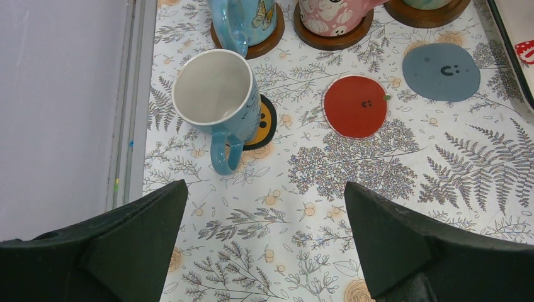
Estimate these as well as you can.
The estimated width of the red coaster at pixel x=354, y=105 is 8 centimeters.
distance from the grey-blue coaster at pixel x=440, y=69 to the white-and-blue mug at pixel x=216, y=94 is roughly 28 centimeters
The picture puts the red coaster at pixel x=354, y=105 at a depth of 34 centimeters.
